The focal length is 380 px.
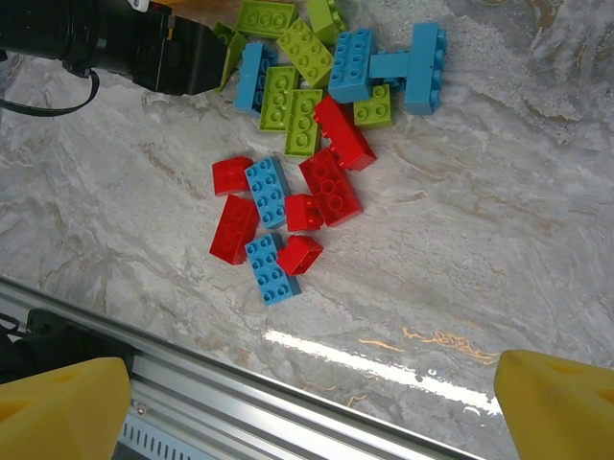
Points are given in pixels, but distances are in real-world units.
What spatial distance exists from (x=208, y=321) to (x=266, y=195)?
0.155m

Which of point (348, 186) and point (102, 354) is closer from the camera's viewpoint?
point (348, 186)

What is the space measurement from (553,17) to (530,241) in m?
0.171

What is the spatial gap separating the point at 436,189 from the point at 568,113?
10.8cm

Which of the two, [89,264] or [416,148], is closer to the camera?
[416,148]

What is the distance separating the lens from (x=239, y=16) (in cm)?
38.5

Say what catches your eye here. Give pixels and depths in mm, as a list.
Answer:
- metal rail (289, 393): 365 mm

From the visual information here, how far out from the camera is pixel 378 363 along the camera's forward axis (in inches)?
12.95

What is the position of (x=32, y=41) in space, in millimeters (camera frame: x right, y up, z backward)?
(-186, 128, -250)

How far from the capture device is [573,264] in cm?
27.3

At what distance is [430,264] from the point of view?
1.030 ft

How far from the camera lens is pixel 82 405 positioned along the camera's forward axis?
7.6 cm

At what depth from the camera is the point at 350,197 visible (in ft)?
1.056

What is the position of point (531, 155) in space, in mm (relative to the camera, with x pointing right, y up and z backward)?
(171, 58, -286)

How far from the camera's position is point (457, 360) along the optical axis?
0.303m

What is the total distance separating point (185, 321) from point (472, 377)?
0.295 metres

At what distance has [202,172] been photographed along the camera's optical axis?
414mm
